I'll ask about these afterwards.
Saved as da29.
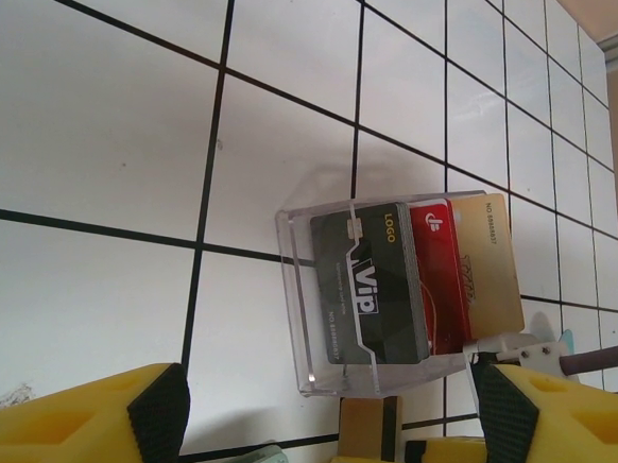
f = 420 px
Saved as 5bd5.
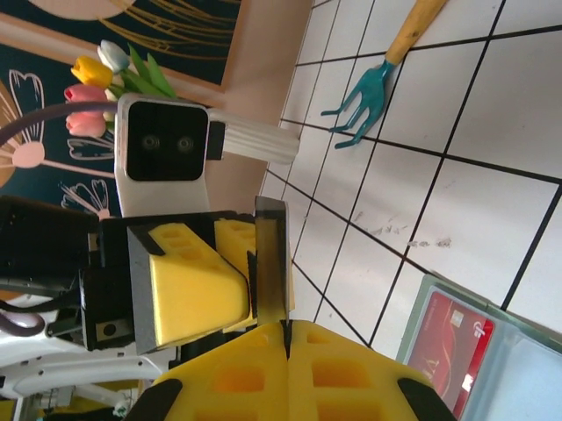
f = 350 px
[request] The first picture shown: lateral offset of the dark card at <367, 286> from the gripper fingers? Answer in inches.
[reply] 0.8 in to the right
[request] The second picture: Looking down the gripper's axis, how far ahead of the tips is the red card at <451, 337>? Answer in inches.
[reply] 4.9 in
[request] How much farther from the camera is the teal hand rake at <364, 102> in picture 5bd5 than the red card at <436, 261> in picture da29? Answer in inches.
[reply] 6.8 in
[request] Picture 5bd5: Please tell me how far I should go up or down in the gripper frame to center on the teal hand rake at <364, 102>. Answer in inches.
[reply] 0.3 in up
